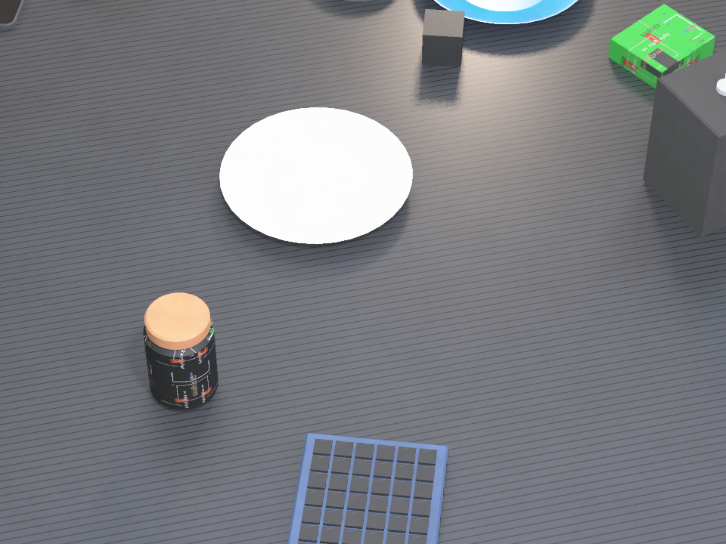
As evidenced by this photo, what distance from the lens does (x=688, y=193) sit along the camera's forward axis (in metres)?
2.035

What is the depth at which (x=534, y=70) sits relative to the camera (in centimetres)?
221.9

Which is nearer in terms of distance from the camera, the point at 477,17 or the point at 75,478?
the point at 75,478

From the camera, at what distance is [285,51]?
2.241 m

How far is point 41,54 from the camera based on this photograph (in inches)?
88.09

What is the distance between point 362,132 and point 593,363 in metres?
0.373

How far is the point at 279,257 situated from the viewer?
2.034m

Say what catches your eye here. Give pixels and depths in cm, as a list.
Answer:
- cube (442, 38): 219.5 cm
- plate (316, 175): 210.6 cm

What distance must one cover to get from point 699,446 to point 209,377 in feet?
1.486

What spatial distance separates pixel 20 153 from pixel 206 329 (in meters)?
0.402

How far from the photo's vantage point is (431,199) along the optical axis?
82.22 inches

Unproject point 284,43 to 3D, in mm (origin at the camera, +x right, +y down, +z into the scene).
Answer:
(-86, -251, 2250)

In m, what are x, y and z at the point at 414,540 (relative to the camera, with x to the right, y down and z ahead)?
(0.045, 0.234, 1.784)

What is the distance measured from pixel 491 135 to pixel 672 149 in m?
0.212

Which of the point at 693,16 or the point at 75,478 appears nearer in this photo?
the point at 75,478

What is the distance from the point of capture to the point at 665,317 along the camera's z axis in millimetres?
1980

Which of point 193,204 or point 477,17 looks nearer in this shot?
point 193,204

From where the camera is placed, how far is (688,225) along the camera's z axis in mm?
2060
